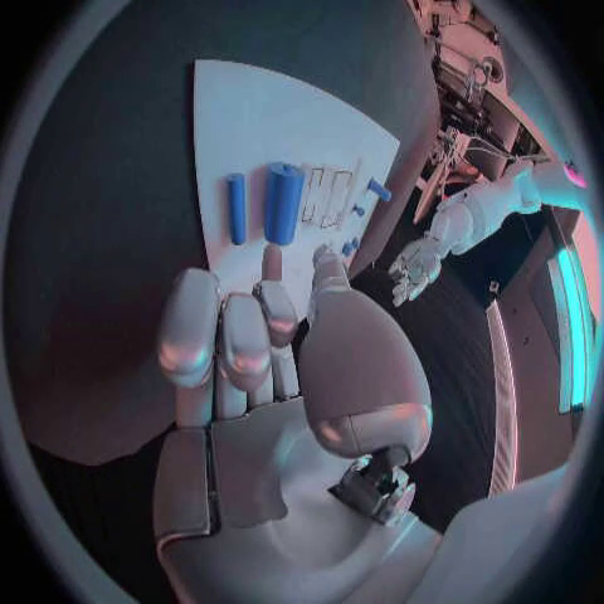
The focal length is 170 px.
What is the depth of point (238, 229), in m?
0.132
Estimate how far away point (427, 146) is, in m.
0.400
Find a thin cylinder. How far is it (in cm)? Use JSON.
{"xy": [237, 208], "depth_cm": 12.0}
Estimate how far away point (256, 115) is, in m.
0.099
